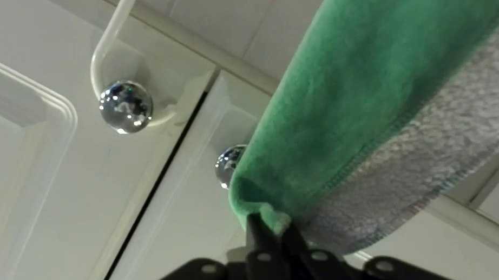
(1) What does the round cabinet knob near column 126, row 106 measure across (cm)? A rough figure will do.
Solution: My estimate is 3 cm.
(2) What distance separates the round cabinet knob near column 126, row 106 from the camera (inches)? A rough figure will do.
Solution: 9 in.
